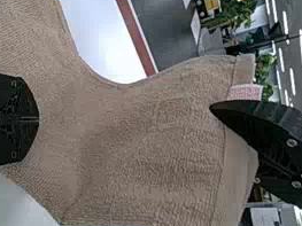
1. From the camera's point of view, is the small label at column 245, row 92 or pixel column 179, row 48 farther away?
pixel column 179, row 48
2. Can you tell me whether pixel column 178, row 69 or pixel column 76, row 32 is closer to the camera?
pixel column 178, row 69
3. Is the separation between pixel column 296, row 193 and the camera under 13cm?
no
4. What's the range from the camera to pixel column 235, row 146, in centimeters?
17.1
5. Taking depth into account, what's the distance between the small label at column 245, row 92 and pixel column 178, row 69, in centimeters?
6.0
6. Estimate how far from the lens pixel column 187, row 9 is. Measure in centimeters.
662.4
7. Between pixel column 198, row 15 and pixel column 76, row 32, what's the distance, in centimeters?
868.3
8. So how far away from us is pixel column 198, row 15 in this picture, in centimeters?
830.5
